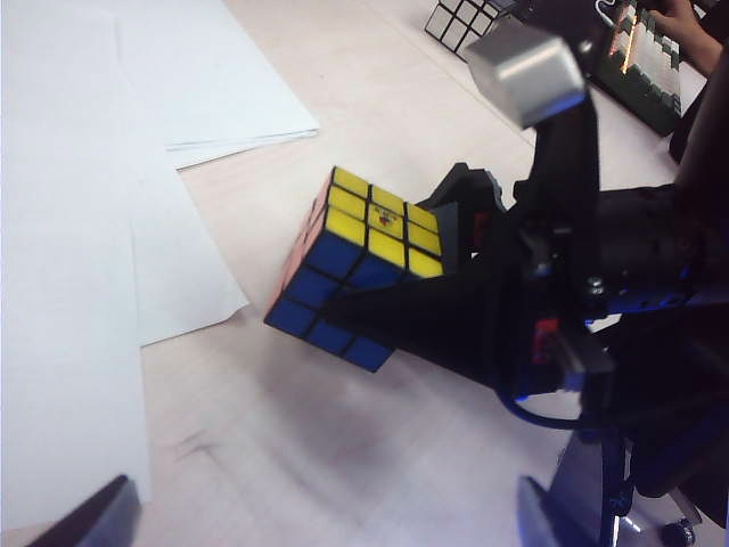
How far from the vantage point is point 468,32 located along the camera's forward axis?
513mm

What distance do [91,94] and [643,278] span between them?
0.965ft

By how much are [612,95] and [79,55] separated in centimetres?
59.7

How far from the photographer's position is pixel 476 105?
1.591 feet

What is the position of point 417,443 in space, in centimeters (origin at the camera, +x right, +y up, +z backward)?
(2.1, -8.1, -24.9)

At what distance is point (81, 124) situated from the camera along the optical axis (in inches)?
10.70

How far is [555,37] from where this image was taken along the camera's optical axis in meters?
0.169

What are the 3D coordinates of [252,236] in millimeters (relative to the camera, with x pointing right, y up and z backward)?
(-66, 21, -279)

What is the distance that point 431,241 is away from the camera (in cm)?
23.8

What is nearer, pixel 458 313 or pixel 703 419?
pixel 458 313

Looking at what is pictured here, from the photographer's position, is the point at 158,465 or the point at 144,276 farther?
the point at 144,276

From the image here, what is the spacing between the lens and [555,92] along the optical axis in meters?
0.172

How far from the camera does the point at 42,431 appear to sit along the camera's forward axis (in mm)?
186

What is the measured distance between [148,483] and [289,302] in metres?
0.085

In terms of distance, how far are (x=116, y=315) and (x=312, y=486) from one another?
11.0 cm

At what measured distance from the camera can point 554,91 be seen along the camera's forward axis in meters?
0.172

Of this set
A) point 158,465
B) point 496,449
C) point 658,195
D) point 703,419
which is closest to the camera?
point 158,465
